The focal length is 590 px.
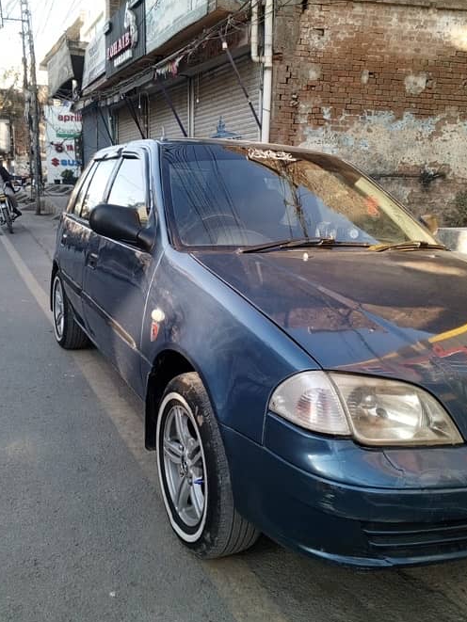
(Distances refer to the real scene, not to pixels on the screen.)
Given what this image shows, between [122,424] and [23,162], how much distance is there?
5192 centimetres

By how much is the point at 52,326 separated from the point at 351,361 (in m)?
5.19

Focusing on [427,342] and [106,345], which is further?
[106,345]

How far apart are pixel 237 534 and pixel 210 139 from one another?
8.05 ft

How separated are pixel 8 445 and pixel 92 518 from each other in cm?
106

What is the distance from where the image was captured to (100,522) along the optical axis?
288 centimetres

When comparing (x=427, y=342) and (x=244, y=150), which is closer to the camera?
(x=427, y=342)

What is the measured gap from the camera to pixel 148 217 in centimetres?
328

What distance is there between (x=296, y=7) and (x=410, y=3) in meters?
1.90

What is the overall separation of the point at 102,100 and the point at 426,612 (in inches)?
715

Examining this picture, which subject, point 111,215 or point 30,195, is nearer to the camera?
point 111,215

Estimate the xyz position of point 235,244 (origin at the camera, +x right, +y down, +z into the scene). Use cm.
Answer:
(1, -35, 311)

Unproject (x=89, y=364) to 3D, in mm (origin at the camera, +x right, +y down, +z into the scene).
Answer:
(-1282, 479, 5298)

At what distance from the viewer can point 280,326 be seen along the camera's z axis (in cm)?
214

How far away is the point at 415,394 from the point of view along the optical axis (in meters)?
1.96

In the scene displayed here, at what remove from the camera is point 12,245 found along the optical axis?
43.8 feet

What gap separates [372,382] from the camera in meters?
1.97

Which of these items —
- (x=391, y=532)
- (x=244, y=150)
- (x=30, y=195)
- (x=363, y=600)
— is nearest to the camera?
(x=391, y=532)

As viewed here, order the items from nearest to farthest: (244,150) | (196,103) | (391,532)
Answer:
(391,532), (244,150), (196,103)

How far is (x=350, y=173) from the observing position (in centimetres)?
406

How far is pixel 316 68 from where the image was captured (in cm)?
961

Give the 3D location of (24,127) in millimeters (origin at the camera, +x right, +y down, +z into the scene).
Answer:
(-19185, -16810, 54330)

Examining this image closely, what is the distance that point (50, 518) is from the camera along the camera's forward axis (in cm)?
290
